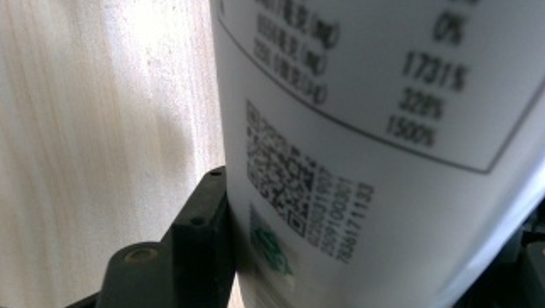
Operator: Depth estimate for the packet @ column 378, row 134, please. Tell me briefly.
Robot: Measured from the camera, the packet @ column 378, row 134 is 46 millimetres away.
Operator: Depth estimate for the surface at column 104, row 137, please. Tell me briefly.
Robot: Measured from the camera, the surface at column 104, row 137 is 147 millimetres away.
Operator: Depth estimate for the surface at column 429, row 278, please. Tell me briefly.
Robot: Measured from the camera, the surface at column 429, row 278 is 58 millimetres away.
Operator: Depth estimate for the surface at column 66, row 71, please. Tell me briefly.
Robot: Measured from the camera, the surface at column 66, row 71 is 137 millimetres away.
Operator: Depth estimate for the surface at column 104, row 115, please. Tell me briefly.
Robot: Measured from the camera, the surface at column 104, row 115 is 146 millimetres away.
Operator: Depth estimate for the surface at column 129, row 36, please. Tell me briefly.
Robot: Measured from the camera, the surface at column 129, row 36 is 150 millimetres away.
